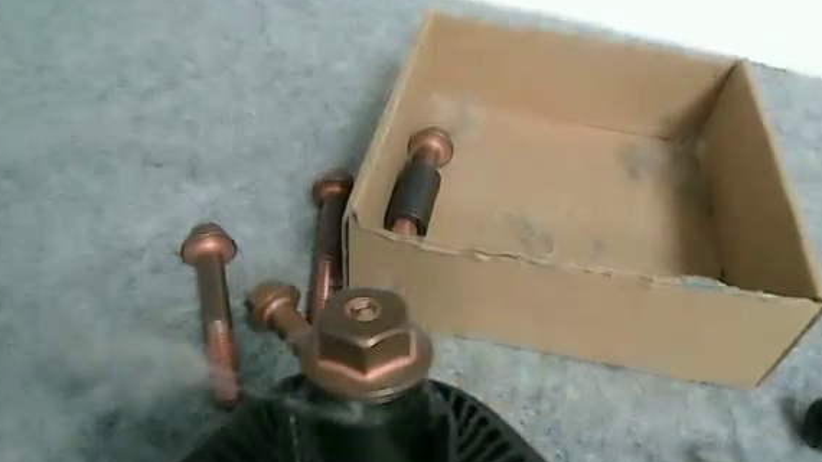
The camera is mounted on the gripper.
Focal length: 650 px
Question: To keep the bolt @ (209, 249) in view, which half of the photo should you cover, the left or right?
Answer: Right.

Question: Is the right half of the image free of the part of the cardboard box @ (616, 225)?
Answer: No.

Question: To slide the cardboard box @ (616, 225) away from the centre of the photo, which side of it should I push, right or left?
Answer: Left.

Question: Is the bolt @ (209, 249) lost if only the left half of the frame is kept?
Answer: No.

